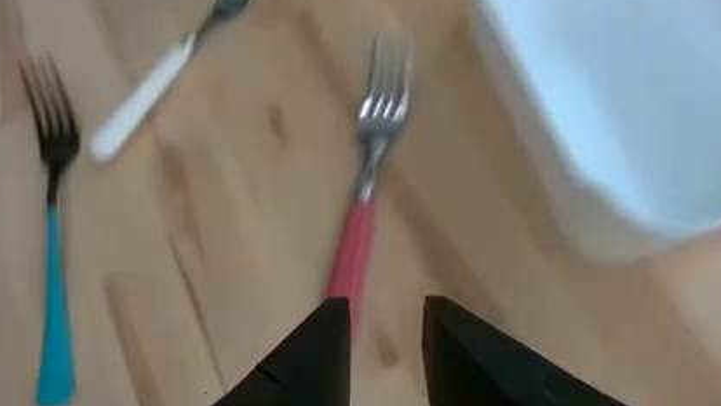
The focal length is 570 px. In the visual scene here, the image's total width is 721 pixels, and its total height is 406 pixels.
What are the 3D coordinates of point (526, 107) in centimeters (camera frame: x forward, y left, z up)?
(28.0, -8.1, 4.7)

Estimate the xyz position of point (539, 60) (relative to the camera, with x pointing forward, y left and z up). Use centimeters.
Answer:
(32.3, -10.0, 8.0)

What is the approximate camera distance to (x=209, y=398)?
278mm

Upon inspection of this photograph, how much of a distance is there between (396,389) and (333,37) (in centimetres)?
20.9

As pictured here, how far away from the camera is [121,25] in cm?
37.1

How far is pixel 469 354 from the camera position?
0.261 ft

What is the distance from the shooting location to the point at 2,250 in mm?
320

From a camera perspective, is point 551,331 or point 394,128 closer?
point 551,331

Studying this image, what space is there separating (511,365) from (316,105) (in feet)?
0.895

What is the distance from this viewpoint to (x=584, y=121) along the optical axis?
308 millimetres

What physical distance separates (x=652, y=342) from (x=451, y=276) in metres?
0.098

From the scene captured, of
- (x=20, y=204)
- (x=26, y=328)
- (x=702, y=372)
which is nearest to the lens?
(x=702, y=372)

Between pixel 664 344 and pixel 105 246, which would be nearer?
pixel 664 344

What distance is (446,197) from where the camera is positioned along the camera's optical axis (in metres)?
0.304

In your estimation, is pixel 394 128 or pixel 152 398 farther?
pixel 394 128

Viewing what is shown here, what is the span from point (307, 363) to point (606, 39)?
0.307 m

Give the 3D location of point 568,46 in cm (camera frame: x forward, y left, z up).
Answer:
(32.2, -11.6, 8.7)

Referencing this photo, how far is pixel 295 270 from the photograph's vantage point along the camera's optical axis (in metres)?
0.298

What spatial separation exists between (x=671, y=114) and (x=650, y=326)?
0.370 feet

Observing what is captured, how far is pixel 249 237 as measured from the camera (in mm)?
307

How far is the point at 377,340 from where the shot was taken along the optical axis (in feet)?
0.920

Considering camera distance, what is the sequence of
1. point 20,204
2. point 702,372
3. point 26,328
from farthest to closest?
1. point 20,204
2. point 26,328
3. point 702,372

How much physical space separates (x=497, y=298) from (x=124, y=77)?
0.860ft
